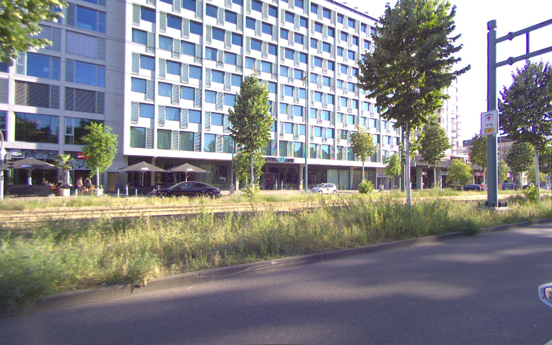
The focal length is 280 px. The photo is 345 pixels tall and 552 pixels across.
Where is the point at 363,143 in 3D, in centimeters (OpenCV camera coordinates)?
(717, -251, 2388)

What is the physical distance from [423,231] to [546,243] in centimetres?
274

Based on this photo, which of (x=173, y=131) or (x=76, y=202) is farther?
(x=173, y=131)

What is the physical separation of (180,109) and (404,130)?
32.4 m

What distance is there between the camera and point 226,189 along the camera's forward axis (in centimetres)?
3794

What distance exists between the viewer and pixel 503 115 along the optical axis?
14.3m

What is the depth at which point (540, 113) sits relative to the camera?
13.1m

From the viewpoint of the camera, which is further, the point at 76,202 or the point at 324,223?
the point at 76,202

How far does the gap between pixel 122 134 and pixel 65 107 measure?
21.5 feet

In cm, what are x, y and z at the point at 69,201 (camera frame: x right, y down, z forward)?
(-950, 118, 1289)

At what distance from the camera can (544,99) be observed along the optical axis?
13.3 m

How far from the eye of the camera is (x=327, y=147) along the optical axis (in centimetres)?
4863

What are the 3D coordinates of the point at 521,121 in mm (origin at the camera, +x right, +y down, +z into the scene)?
(11527, -2425, 13395)

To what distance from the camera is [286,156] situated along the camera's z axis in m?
43.9

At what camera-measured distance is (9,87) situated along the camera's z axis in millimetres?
29241

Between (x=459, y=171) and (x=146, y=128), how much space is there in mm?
58333

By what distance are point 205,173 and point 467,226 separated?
44.0m

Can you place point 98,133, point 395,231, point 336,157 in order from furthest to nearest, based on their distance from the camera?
point 336,157 → point 98,133 → point 395,231

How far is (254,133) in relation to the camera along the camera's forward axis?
56.3 ft

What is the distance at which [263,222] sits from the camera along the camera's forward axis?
6561 mm

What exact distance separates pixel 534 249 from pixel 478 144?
33.1 meters

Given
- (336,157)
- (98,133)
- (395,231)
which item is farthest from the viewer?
(336,157)

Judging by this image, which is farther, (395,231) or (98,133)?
(98,133)
